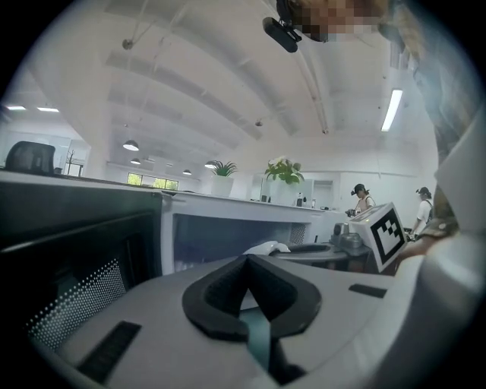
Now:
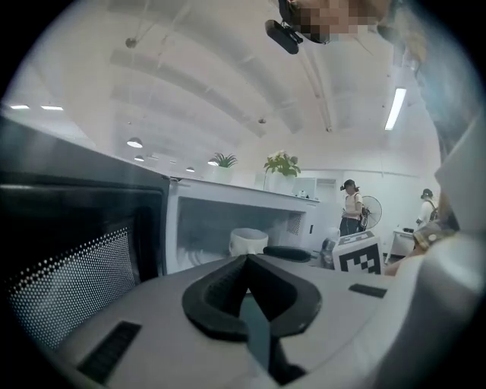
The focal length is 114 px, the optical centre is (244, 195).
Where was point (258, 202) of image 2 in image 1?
[262, 216]
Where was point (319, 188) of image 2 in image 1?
[316, 190]
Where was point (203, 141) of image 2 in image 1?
[199, 144]
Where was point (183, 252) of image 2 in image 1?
[181, 266]
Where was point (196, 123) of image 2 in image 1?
[193, 126]
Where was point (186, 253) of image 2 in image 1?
[184, 266]
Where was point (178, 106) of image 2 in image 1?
[174, 109]
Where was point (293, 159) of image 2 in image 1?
[296, 166]
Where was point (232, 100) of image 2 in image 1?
[229, 103]
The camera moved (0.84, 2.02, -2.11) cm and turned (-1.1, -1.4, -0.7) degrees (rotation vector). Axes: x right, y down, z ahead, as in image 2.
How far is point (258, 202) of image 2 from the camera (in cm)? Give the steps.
In image 1: (262, 216)
Lens distortion: small
With the camera's turn undone = (262, 216) rotated by (1.1, 1.4, 0.7) degrees = (265, 214)
Parallax in y = 214 - 202 = 12 px
Pixels from centre = 214 - 195 = 19 px
Depth = (focal length · move down - pixels from centre · move ahead) / parallax = (114 · 2.02 - 19 · (-2.11)) / 12 = (230.28 - (-40.09)) / 12 = 270.37 / 12 = 22.5 cm
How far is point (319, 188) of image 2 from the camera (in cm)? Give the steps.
In image 1: (316, 190)
Lens distortion: too large to triangulate
Depth ≈ 364.2 cm
